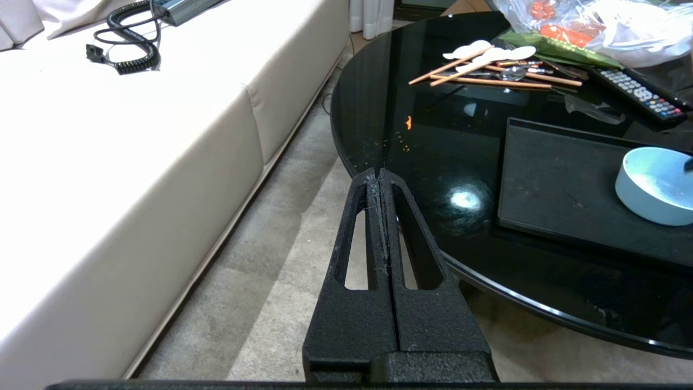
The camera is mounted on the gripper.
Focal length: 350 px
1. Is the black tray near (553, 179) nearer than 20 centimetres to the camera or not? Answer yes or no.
no
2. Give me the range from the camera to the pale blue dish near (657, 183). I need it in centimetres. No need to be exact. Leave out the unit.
51
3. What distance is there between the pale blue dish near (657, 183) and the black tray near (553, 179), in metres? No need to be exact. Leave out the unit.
0.15
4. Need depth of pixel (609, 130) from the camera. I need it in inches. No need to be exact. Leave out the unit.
24
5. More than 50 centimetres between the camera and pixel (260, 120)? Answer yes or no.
yes
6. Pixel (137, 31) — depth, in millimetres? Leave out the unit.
994
